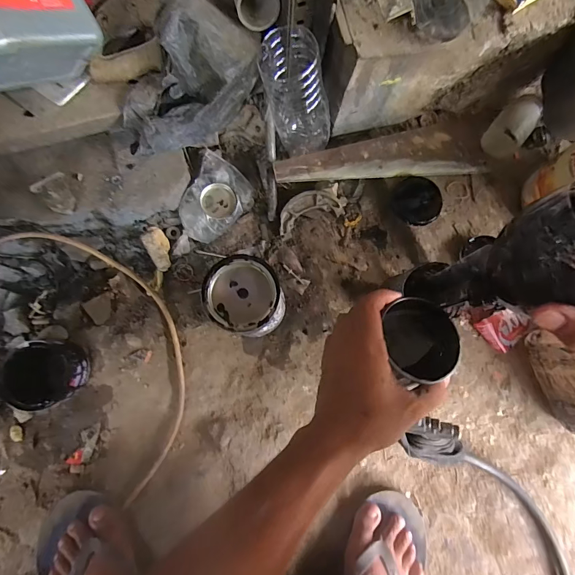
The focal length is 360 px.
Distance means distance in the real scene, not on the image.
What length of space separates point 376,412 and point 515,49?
22.61 inches

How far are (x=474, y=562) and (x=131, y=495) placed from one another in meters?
0.536

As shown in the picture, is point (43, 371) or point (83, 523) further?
point (43, 371)

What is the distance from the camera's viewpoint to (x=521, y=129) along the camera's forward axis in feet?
1.942

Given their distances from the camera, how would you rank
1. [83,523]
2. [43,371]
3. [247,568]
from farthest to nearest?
1. [43,371]
2. [83,523]
3. [247,568]

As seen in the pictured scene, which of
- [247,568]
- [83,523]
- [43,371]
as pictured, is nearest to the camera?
[247,568]

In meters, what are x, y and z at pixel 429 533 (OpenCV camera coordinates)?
(0.221, 0.382, 0.564)

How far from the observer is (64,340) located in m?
0.587

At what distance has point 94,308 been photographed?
1.983 ft

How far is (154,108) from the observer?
1.813 feet

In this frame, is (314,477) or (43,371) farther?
(43,371)

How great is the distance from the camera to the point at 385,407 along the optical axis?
312mm

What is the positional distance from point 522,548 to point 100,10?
1.032 meters

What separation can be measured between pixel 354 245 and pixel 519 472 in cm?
45.7

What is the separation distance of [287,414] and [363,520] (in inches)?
7.17

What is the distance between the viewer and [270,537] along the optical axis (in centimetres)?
28.3

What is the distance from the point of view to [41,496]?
1.822 feet

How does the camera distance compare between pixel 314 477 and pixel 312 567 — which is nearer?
pixel 314 477

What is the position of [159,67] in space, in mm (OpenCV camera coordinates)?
(-185, -318, 525)

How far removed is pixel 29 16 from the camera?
1.364ft

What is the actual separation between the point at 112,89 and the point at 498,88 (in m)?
0.636

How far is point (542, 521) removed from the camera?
56.2cm

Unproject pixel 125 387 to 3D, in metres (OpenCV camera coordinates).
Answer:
(-0.266, 0.164, 0.595)
